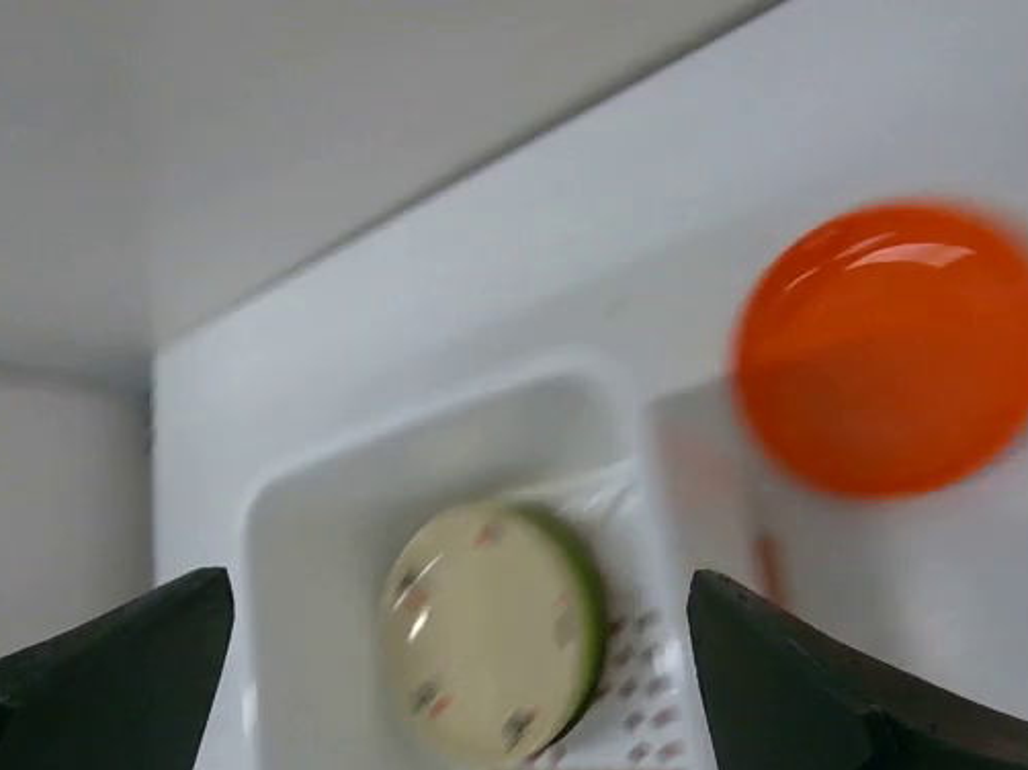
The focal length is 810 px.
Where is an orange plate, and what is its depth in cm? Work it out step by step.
Position in the image: (900, 338)
Opposite edges: (896, 203), (896, 494)
Apparent span = 494 - 203 = 291 px
True span ≈ 14.5 cm
Distance from the camera = focal length × true span / apparent span = 810 × 14.5 / 291 = 40.4 cm
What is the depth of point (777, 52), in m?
0.448
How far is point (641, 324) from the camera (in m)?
0.489
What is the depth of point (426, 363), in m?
0.598
